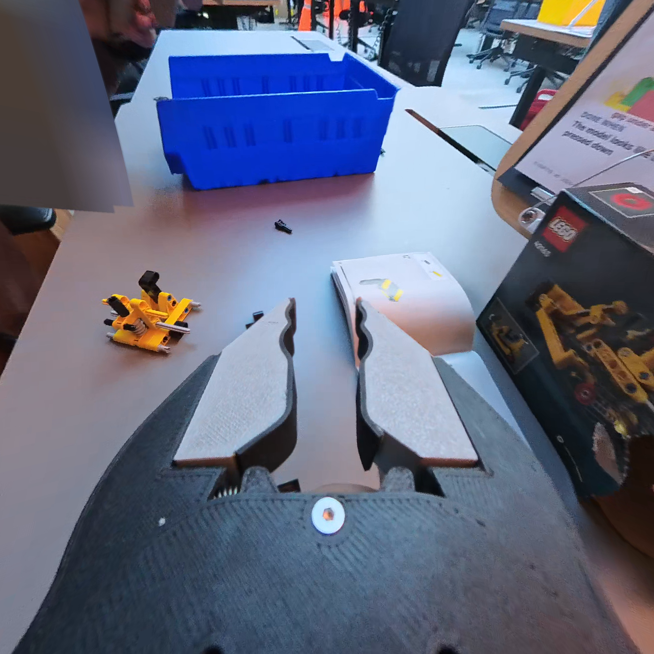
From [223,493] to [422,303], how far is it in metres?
0.199

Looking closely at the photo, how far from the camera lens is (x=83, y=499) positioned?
0.162m

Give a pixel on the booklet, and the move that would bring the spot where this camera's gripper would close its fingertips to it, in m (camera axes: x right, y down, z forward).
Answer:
(407, 293), offset (0.067, -0.014, 0.075)

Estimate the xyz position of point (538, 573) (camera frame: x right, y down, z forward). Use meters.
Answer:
(0.033, 0.039, 0.043)

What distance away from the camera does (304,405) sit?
20.0 centimetres

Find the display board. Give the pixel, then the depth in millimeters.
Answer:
(601,124), 204 millimeters

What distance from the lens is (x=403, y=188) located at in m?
0.395

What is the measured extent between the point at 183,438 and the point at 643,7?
377mm

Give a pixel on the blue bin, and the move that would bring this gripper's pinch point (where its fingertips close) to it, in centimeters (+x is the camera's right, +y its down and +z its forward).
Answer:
(272, 138), offset (-6.7, -22.1, 18.9)

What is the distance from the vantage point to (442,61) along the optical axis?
1.057 meters

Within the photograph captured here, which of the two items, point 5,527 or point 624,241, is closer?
point 624,241

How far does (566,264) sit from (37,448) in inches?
13.61

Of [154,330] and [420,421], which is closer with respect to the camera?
[420,421]

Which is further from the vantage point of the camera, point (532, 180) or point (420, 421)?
point (532, 180)

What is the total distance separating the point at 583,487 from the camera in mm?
166

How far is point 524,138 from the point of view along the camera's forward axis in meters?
0.247

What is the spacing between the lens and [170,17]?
27.4 centimetres

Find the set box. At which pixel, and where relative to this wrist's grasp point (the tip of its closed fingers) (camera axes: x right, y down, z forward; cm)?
(573, 336), offset (14.4, 1.9, 0.7)

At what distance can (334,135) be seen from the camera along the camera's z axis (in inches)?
14.12

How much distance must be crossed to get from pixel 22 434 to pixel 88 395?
40 mm

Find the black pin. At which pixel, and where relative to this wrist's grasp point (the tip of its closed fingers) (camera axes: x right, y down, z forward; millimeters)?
(283, 226), offset (-51, -104, 171)

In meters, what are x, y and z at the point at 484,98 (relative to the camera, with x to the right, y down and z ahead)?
(1.853, -2.687, 3.228)
